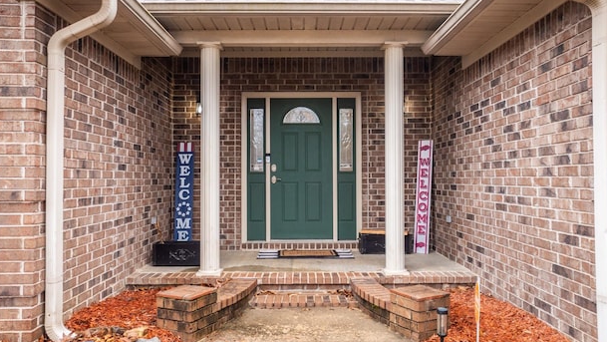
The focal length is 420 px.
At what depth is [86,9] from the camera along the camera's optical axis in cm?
315

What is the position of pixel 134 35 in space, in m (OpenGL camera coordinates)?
(-1.53, 1.23, -3.76)

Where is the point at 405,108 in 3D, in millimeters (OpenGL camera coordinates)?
(1381, 853, -5641)

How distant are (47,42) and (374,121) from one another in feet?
12.7

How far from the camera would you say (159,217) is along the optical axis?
5.08 metres

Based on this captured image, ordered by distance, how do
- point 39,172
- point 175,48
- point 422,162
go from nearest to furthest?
point 39,172, point 175,48, point 422,162

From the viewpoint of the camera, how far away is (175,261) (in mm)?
4523

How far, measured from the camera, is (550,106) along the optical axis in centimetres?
304

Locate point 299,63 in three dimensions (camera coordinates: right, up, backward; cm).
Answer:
(-5, 144, -557)

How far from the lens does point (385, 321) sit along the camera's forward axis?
129 inches

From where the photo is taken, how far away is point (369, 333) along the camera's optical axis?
3.11m

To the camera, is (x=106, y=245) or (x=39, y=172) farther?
(x=106, y=245)

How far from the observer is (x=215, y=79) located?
4.22 metres

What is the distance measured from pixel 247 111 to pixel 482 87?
2.94 metres

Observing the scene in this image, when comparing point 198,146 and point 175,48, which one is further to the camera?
point 198,146

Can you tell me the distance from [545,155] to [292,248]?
3.25m

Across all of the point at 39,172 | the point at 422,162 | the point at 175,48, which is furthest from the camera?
the point at 422,162

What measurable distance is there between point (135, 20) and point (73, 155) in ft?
3.91

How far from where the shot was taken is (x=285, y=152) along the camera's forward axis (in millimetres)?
5564

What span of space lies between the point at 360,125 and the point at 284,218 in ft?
5.31

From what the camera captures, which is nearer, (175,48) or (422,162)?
(175,48)

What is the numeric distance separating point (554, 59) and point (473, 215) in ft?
5.99

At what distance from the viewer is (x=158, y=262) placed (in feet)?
14.9
